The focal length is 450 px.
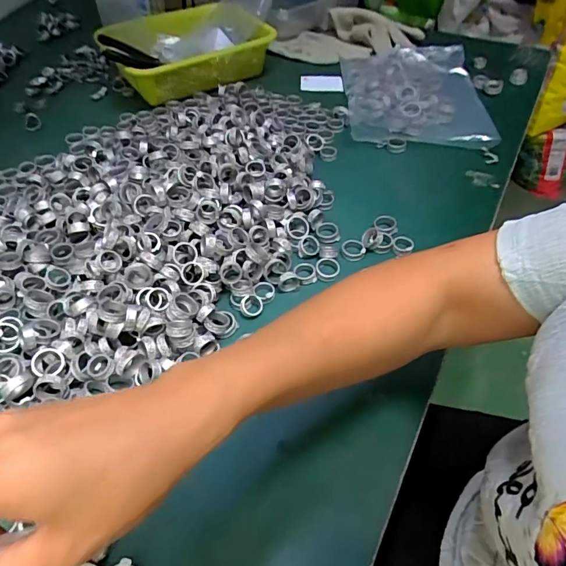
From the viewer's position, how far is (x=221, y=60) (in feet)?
2.516

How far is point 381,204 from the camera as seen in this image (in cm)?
56.6

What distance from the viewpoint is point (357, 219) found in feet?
1.793

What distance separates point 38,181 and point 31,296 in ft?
0.670

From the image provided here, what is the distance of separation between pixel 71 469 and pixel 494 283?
0.251m

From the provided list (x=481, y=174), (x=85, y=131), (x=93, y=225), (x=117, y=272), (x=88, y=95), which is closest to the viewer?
(x=117, y=272)

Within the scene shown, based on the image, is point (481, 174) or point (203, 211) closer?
point (203, 211)

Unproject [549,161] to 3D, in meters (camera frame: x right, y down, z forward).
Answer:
(0.999, -0.455, 1.676)

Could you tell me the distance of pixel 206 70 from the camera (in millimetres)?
730

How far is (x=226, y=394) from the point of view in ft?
0.652

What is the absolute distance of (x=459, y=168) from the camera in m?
0.620

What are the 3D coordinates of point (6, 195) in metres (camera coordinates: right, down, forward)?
(-0.360, -0.113, 0.581)

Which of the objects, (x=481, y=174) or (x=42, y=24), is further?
(x=42, y=24)

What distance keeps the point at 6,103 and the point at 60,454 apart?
0.813 meters

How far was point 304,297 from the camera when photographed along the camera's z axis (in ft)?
1.588

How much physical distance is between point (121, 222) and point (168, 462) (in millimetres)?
366

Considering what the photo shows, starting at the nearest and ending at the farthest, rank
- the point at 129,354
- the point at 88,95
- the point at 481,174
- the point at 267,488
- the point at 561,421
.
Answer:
the point at 561,421, the point at 267,488, the point at 129,354, the point at 481,174, the point at 88,95

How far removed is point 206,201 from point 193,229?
0.034 metres

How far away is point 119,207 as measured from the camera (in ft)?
1.708

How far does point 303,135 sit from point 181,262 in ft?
0.965

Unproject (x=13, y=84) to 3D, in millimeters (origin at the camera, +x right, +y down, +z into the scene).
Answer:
(-483, -357, 802)

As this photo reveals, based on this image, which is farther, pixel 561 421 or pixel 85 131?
pixel 85 131

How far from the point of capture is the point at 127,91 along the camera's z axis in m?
0.769
